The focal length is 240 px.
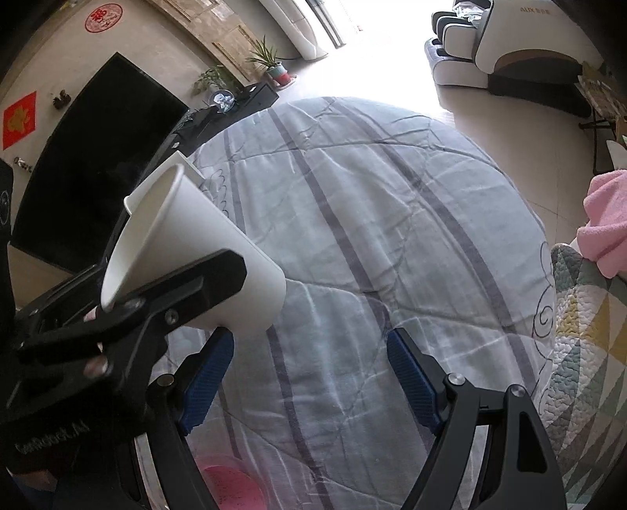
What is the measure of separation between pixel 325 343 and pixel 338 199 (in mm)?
91

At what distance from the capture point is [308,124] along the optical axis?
0.197 m

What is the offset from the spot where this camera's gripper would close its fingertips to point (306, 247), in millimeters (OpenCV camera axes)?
(-3, -50, 26)

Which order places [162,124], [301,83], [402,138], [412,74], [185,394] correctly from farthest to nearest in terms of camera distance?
[301,83] > [162,124] > [412,74] > [402,138] > [185,394]

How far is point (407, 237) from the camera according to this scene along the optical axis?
0.124 metres

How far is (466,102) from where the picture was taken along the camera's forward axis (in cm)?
87.6

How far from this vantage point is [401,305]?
0.116 m

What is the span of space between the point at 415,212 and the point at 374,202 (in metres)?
0.027

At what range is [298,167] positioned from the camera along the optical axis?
7.21 inches

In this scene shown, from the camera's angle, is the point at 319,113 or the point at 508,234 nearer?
the point at 508,234

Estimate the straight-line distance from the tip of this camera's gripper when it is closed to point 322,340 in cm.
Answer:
0.7

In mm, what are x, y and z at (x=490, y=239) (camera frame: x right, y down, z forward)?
(96, -16, 101)

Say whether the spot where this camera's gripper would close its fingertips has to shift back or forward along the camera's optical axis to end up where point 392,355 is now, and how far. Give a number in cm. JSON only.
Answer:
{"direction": "back", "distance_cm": 2.4}

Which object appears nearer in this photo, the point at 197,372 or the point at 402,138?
the point at 197,372

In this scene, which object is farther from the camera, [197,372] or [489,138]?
[489,138]

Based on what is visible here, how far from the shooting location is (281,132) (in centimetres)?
21.4

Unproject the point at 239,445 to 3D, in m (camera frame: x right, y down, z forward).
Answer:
(-0.049, 0.124, 0.132)

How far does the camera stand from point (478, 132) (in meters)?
0.807

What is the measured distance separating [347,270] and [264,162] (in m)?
0.139

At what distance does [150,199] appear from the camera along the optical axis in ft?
0.345

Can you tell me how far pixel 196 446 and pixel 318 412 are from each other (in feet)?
0.414

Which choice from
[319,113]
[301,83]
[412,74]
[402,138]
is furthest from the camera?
[301,83]

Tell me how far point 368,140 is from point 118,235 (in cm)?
187.1

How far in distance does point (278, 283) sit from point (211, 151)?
249mm

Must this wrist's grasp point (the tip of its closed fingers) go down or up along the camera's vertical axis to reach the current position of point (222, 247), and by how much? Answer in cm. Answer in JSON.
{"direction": "up", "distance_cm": 4.5}

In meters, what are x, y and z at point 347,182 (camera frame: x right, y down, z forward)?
(0.025, -0.059, 0.155)

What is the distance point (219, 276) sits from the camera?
0.278ft
